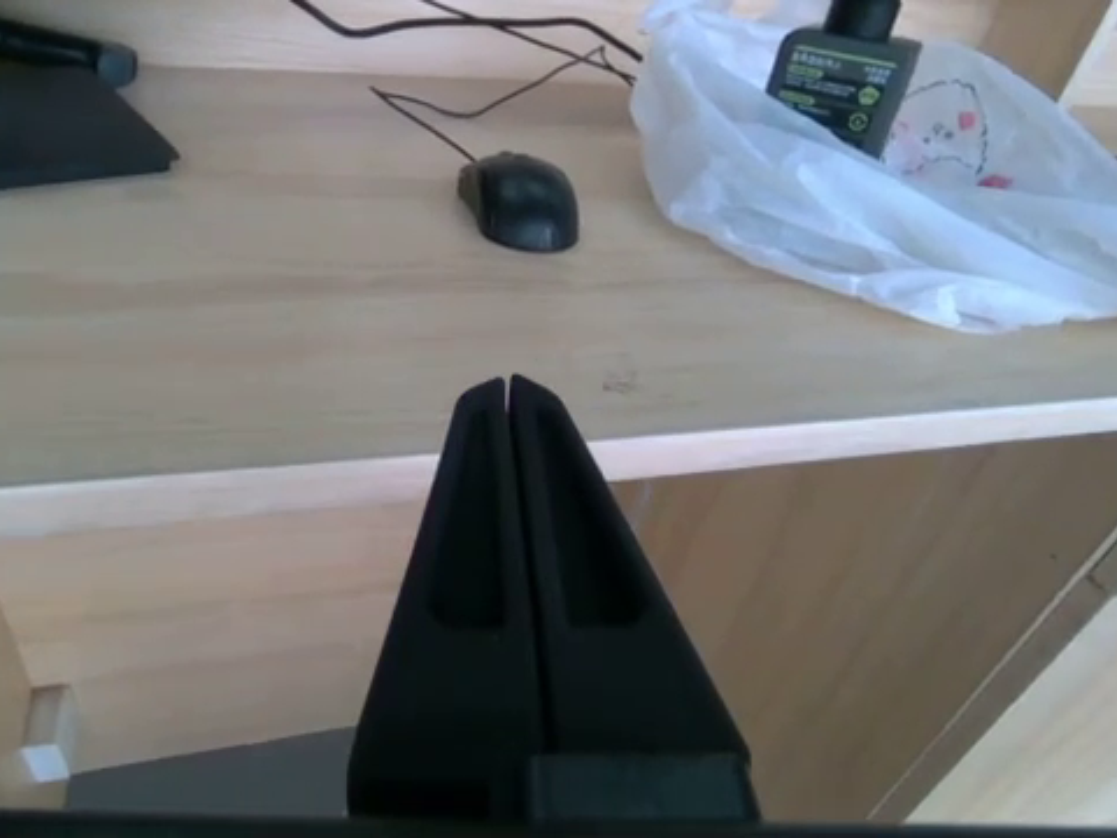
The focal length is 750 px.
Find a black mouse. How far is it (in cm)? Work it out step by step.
Pixel: (522, 199)
Edge pixels: (464, 202), (575, 202)
Span in the image = 575 - 464 = 111 px
True span: about 5.8 cm
Depth = focal length * true span / span in the image = 750 * 5.8 / 111 = 39.2 cm
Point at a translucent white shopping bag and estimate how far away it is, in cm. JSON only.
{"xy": [920, 189], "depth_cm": 34.1}
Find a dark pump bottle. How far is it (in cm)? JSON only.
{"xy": [845, 84], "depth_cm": 39.6}
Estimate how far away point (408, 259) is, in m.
0.359
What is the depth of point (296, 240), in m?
0.364
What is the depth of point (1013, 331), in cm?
35.2
